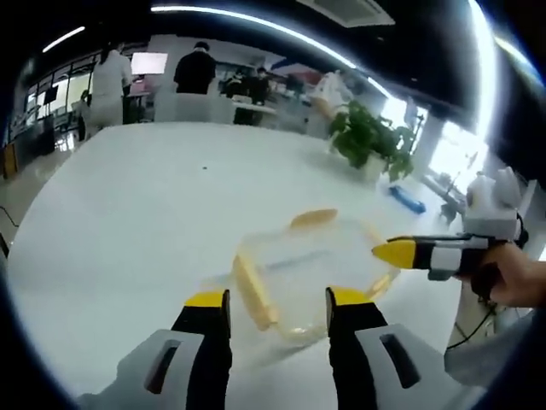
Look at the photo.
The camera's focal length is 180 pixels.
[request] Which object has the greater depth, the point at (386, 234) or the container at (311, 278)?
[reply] The point at (386, 234), it's more distant.
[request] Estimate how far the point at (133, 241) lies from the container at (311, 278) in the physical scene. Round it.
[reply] ~0.24 m
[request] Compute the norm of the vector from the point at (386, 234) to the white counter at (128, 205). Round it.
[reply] Best guess: 0.52 m.
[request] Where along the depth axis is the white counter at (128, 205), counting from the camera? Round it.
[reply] About 0.23 m.
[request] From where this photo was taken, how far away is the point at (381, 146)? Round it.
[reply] Somewhere near 0.55 m.
